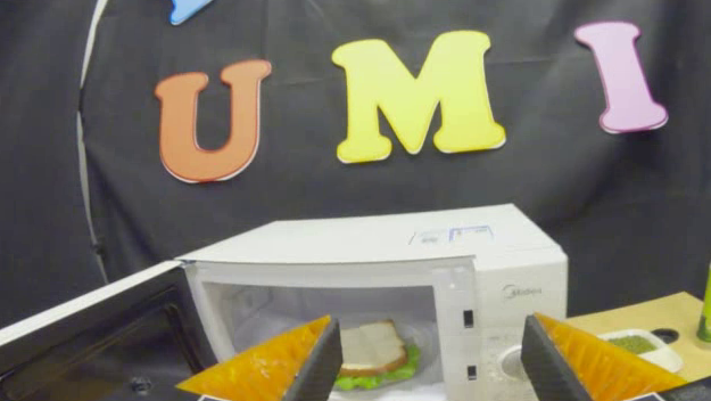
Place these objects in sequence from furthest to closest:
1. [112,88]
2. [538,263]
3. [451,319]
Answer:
[112,88], [451,319], [538,263]

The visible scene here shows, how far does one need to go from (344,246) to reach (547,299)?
0.233m

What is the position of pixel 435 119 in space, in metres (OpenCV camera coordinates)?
(0.158, -0.186, 0.708)

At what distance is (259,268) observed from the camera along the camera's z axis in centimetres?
36.8

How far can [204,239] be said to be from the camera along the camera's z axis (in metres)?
0.773

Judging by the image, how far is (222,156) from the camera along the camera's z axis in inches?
30.11

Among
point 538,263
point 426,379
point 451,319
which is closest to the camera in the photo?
point 538,263

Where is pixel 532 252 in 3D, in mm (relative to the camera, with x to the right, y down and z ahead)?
(156, 55, 296)

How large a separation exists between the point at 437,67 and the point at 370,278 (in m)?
0.554

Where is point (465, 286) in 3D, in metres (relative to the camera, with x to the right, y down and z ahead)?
(0.097, 0.089, 0.311)

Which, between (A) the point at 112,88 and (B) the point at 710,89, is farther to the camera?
(A) the point at 112,88

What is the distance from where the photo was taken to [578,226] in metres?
0.660

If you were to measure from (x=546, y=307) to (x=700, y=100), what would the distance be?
783 millimetres

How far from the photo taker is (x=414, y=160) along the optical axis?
28.42 inches

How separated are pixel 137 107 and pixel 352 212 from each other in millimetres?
616

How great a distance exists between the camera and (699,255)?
1.873 feet

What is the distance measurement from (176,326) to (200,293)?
0.057 metres

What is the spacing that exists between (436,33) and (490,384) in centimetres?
72.7

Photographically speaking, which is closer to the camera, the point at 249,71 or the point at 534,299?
the point at 534,299

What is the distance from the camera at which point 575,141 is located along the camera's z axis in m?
0.644

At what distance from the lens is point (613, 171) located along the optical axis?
62.9cm

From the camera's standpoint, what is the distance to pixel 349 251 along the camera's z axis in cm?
39.5
